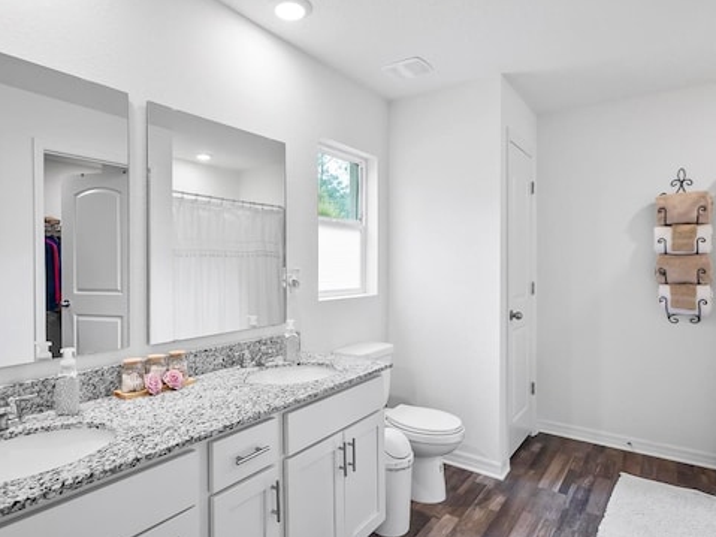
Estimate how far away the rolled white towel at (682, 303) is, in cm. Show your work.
Endpoints: (658, 300), (713, 300)
True size ≈ 35.0 cm
Size in pixels = 713 − 658 = 55 px
Focal length ≈ 460 px
Depth = focal length × true size / size in pixels = 460 × 35.0 / 55 = 292.7 cm
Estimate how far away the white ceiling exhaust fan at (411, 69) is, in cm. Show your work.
Endpoints: (391, 73), (429, 62)
True size ≈ 23.9 cm
Size in pixels = √((429 − 391)² + (73 − 62)²) = 40 px
Depth = focal length × true size / size in pixels = 460 × 23.9 / 40 = 274.9 cm
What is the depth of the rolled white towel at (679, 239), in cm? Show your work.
Endpoints: (653, 239), (712, 239)
True size ≈ 37.9 cm
Size in pixels = 712 − 653 = 59 px
Depth = focal length × true size / size in pixels = 460 × 37.9 / 59 = 295.5 cm
